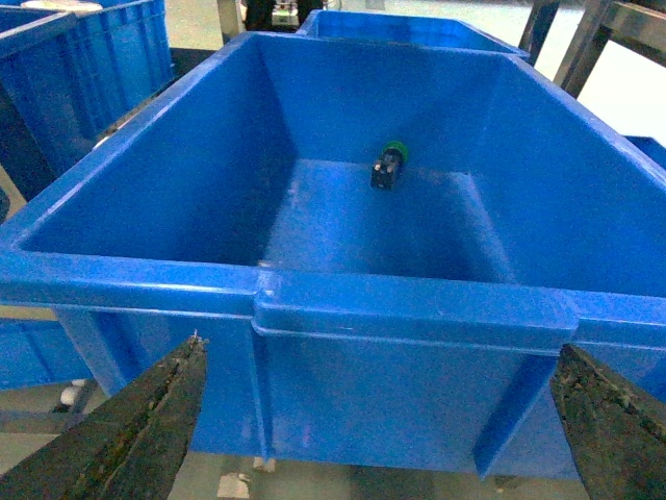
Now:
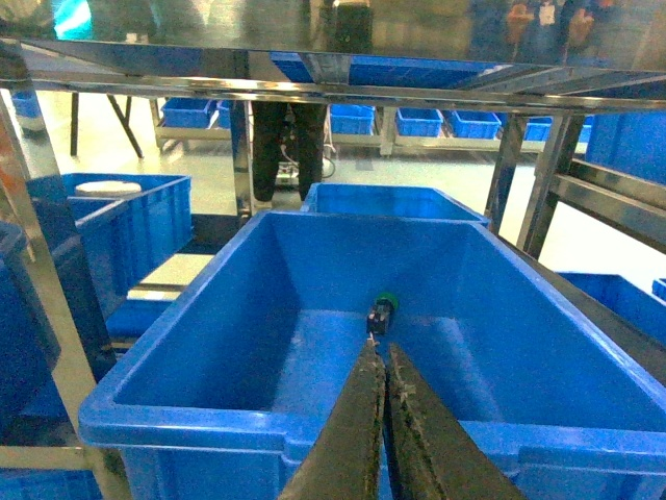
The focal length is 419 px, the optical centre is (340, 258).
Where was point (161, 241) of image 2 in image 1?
[135, 77]
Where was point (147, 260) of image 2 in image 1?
[119, 99]
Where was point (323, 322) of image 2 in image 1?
[321, 173]
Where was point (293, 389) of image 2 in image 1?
[287, 244]
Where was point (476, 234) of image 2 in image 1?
[511, 68]
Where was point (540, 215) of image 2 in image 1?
[583, 56]
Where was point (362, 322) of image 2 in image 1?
[366, 174]
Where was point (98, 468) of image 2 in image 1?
hidden
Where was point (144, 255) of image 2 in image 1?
[114, 93]
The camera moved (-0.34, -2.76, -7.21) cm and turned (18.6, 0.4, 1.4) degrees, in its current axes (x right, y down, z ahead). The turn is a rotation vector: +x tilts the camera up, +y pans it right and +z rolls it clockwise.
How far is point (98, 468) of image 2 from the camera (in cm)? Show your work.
Same point in image 1: hidden, so can't triangulate
Depth by eye ≈ 43.4 cm
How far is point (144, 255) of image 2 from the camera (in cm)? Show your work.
Same point in image 1: (114, 93)
Lens distortion: small
With the camera's turn undone = (114, 93) rotated by (-18.6, -0.4, -1.4) degrees = (123, 242)
Shift in x = 123 - 144 = -21 px
Pixels from centre = 123 - 340 = -217 px
Depth = (focal length * move right - pixels from centre * move ahead) / shift = (419 * (-0.34) - (-217) * (-7.21)) / (-21) = (-142.46 - 1564.57) / (-21) = -1707.03 / (-21) = 81.3 cm
